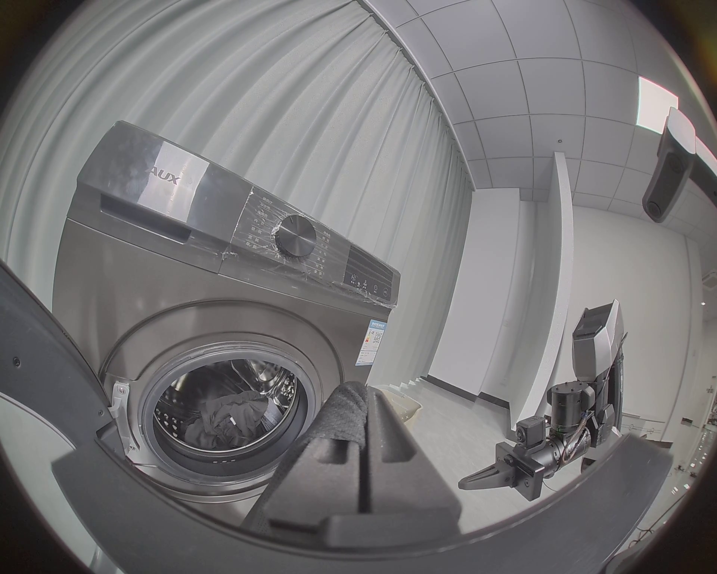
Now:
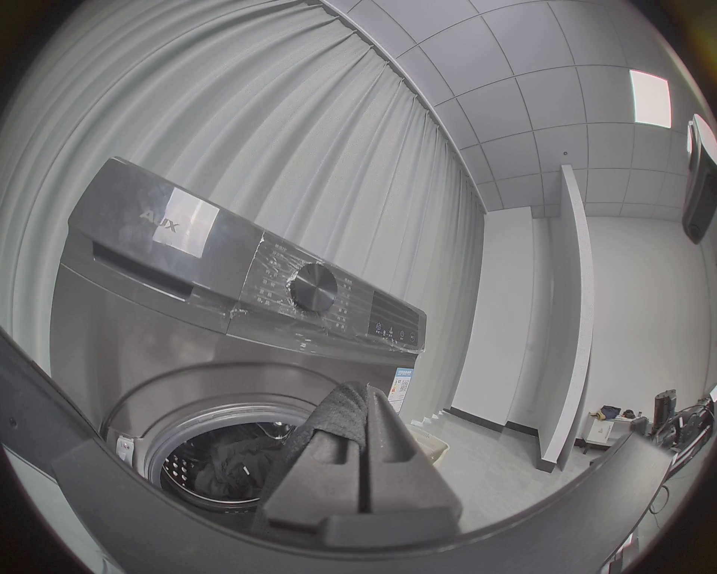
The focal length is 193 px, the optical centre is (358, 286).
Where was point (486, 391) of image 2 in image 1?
[461, 361]
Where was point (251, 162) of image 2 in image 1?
[238, 125]
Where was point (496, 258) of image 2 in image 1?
[480, 235]
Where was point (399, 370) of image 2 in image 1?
[373, 322]
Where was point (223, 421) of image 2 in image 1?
[212, 357]
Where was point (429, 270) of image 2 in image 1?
[412, 240]
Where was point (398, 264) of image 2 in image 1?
[381, 232]
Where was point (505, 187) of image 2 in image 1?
[495, 166]
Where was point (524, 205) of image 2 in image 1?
[513, 186]
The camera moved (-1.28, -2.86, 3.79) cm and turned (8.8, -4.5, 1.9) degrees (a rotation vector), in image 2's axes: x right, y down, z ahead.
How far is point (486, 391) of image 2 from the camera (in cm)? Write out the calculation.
In image 1: (461, 361)
Lens distortion: too large to triangulate
Estimated depth ≈ 179.6 cm
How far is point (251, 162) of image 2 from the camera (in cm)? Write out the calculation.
In image 1: (238, 125)
Lens distortion: too large to triangulate
Estimated depth ≈ 61.9 cm
